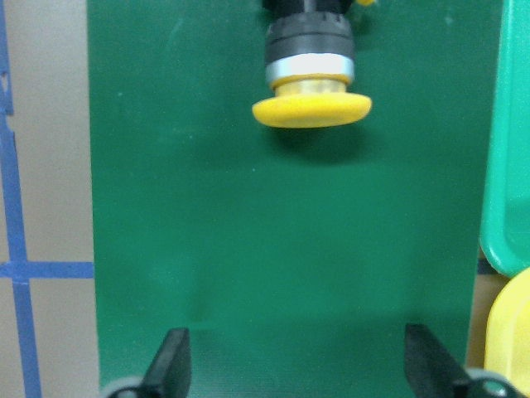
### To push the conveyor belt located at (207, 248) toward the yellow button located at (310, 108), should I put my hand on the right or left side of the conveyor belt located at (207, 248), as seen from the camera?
left

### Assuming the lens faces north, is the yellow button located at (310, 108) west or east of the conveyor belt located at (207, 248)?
east

